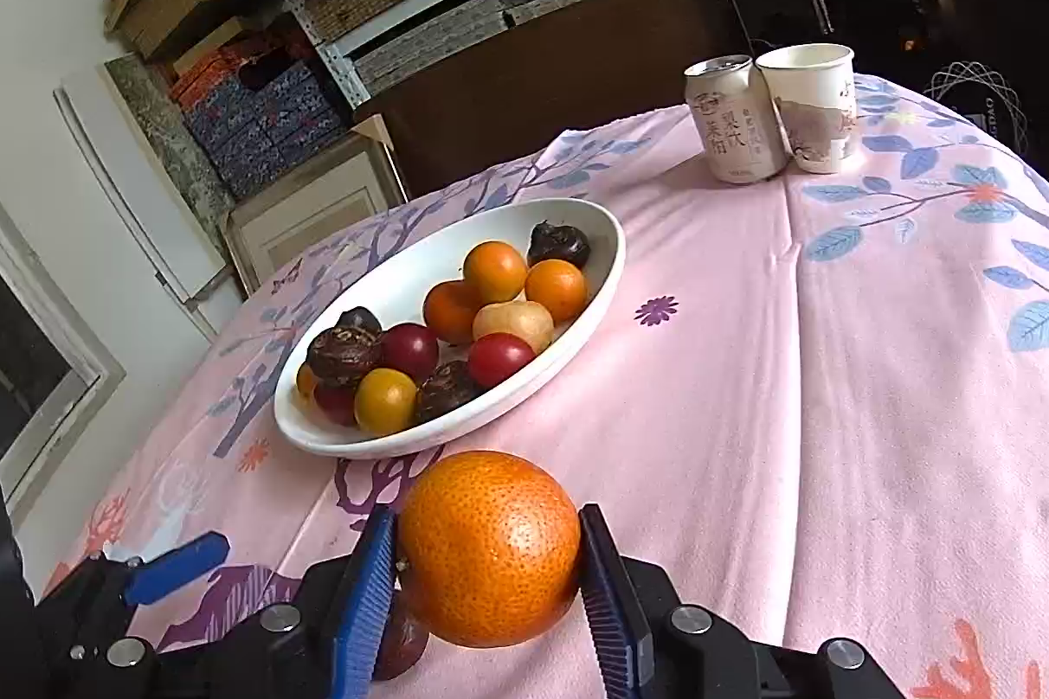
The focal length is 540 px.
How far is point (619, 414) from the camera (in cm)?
24.7
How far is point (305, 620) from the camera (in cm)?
7.8
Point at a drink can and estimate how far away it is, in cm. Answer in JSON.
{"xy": [727, 92], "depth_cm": 30.4}
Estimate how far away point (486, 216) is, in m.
0.43
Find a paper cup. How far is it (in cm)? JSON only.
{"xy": [809, 77], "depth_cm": 25.6}
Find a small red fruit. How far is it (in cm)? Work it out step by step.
Location: (496, 354)
Endpoints: (470, 374), (520, 338)
Size in pixels = sqrt((520 - 470)^2 + (374 - 338)^2) = 62 px
True size: about 2.9 cm
Distance = focal length * true size / size in pixels = 540 * 2.9 / 62 = 25.3 cm
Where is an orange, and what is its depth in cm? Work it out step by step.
Location: (486, 526)
Endpoints: (399, 548), (579, 548)
Size in pixels = 579 - 399 = 180 px
True size: about 3.8 cm
Distance = focal length * true size / size in pixels = 540 * 3.8 / 180 = 11.4 cm
